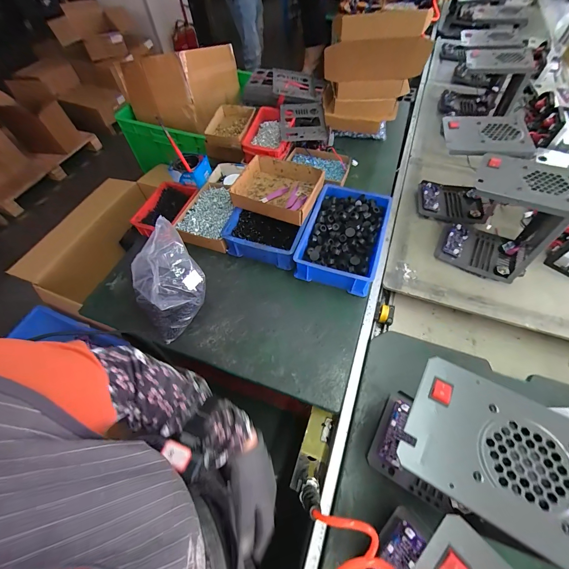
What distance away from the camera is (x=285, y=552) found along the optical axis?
2.267 ft

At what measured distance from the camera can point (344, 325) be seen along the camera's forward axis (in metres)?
0.660

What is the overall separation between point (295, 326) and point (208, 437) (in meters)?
0.341

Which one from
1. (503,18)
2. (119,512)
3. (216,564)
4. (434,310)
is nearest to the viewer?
(119,512)

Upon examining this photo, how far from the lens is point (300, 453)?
1.936 feet

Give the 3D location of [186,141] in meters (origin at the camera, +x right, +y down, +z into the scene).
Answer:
(-0.413, -0.602, 1.143)

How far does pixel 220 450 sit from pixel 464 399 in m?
0.326

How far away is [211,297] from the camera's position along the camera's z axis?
0.722 m

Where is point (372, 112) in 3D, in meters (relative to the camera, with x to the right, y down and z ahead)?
(0.318, -0.621, 0.984)

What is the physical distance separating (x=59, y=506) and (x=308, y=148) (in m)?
1.047

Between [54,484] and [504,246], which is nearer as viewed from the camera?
[54,484]

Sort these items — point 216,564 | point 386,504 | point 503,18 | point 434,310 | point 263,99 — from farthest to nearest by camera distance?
point 503,18
point 263,99
point 434,310
point 386,504
point 216,564

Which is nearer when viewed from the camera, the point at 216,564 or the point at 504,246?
the point at 216,564

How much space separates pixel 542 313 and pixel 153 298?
0.910 meters

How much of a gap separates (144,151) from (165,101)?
0.286 m

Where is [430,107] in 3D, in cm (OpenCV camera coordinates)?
(66.3, -80.0, 123.0)

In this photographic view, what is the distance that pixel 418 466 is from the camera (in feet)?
1.037

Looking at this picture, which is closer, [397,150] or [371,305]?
[371,305]

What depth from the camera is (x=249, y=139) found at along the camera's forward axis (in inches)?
37.58

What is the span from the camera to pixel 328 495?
48.4 centimetres

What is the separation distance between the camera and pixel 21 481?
0.164 meters

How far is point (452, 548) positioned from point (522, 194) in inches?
24.59

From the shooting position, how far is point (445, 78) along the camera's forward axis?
145.5cm
